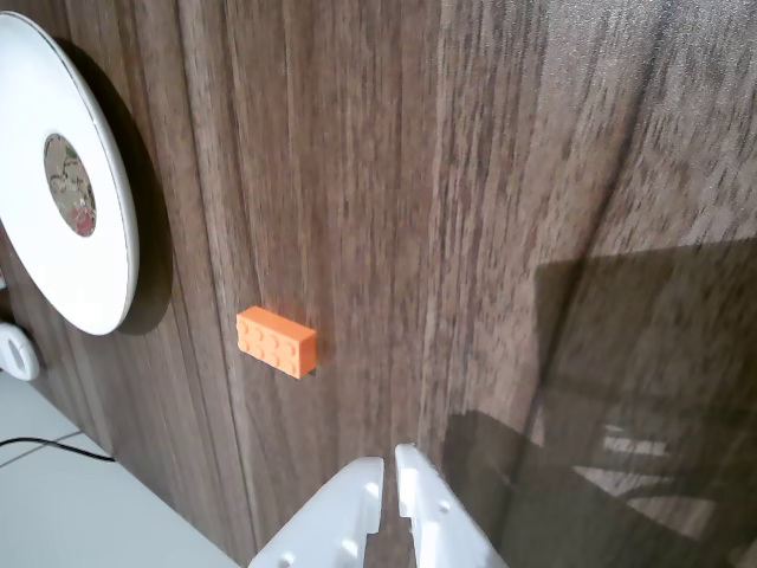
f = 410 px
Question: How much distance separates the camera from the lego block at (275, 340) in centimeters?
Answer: The lego block at (275, 340) sits about 16.0 cm away.

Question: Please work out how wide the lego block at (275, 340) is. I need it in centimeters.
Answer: About 2.0 cm, judging by the image.

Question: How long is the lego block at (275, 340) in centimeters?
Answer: Roughly 3.6 cm.

